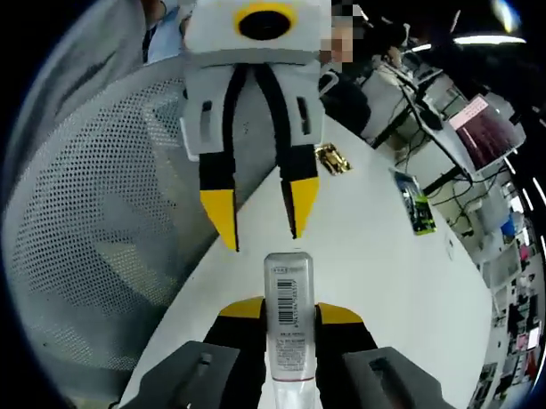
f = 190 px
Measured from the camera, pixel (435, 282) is 9.8 inches away.
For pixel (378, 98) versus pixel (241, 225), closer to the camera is pixel (241, 225).
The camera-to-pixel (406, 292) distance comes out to 8.7 inches.
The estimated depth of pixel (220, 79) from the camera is 3.7 inches.
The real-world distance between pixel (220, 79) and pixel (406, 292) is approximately 13.8 inches.
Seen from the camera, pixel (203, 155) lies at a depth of 4.1 inches.
